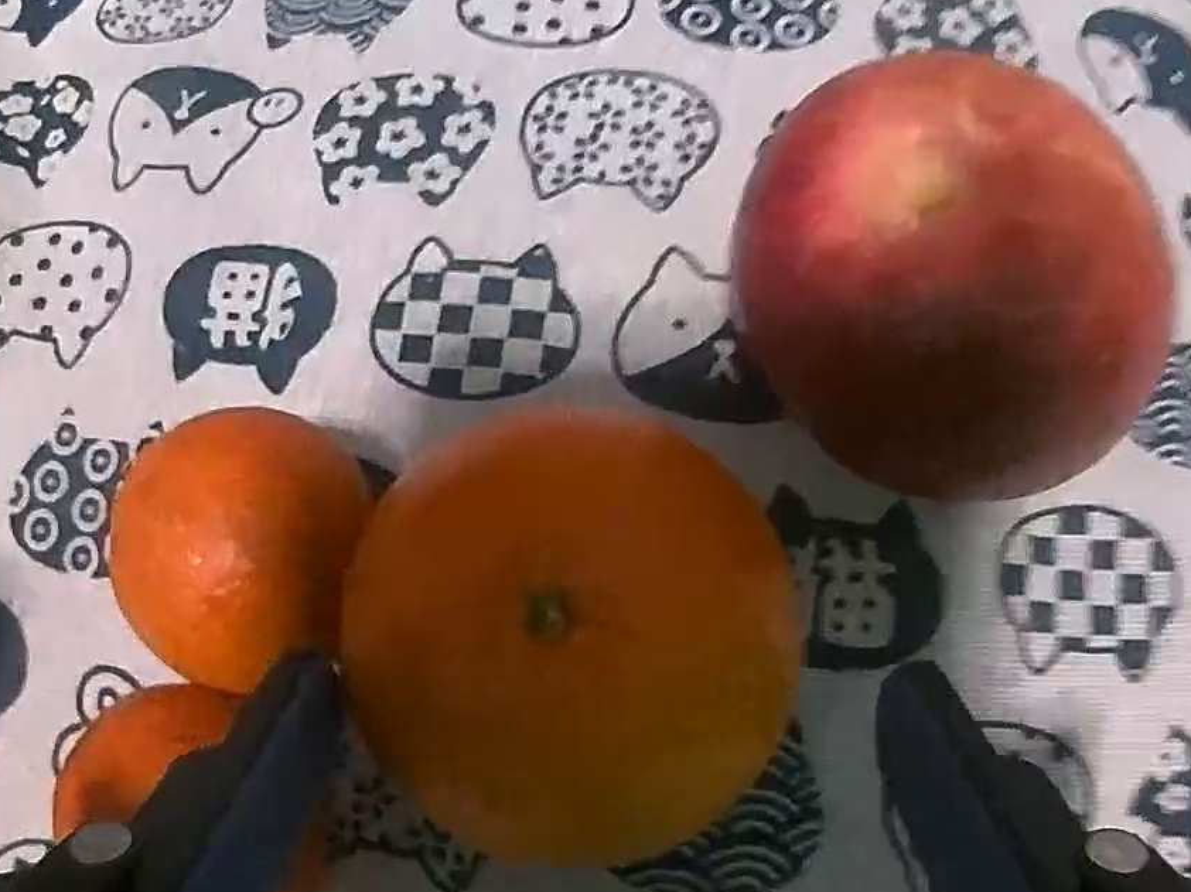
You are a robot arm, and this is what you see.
1. Depth reading at the dark red apple at 951,250?
11.0cm
2. Quick check: how far is the dark red apple at 951,250 from the larger orange at 566,602?
6.9cm
3. The larger orange at 566,602 less wide than 4.5cm? Return a boolean.
False
